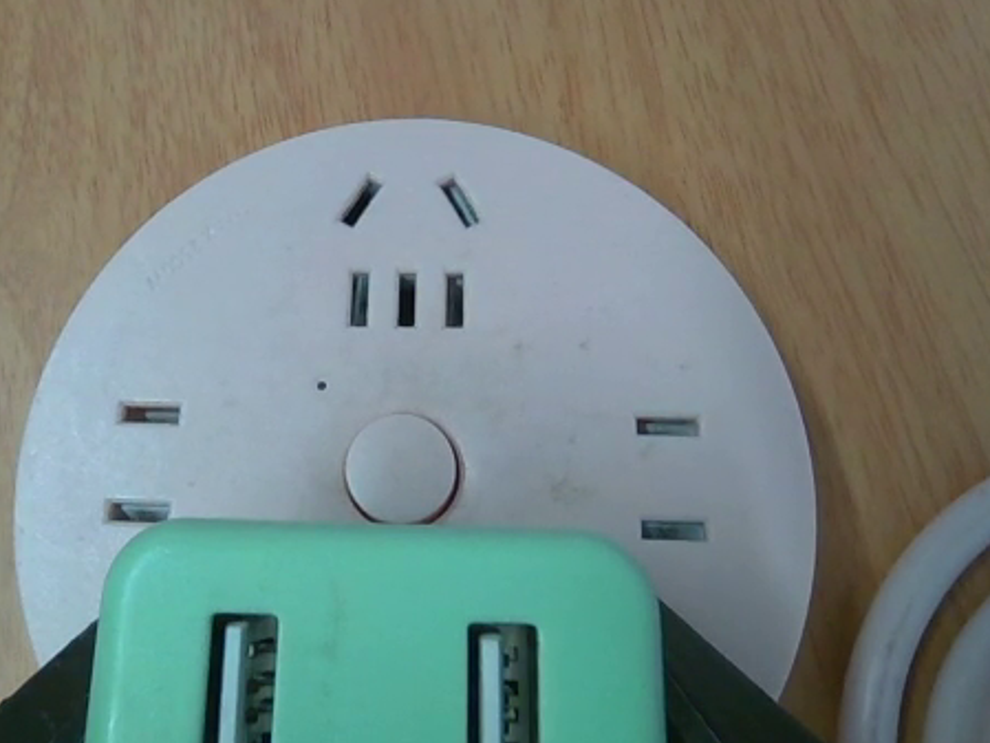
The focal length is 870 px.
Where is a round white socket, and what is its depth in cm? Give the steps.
Location: (393, 320)
Edges: (39, 381), (799, 415)
Apparent size = √((799 - 39)² + (415 - 381)²) = 761 px
True size ≈ 9.8 cm
Distance = focal length × true size / apparent size = 870 × 9.8 / 761 = 11.2 cm
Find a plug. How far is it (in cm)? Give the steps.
Location: (314, 688)
Edges: (91, 687), (660, 687)
Apparent size = 660 - 91 = 569 px
True size ≈ 4.0 cm
Distance = focal length × true size / apparent size = 870 × 4.0 / 569 = 6.1 cm
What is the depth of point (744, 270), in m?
0.143
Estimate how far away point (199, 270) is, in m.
0.119
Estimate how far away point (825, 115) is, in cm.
15.1
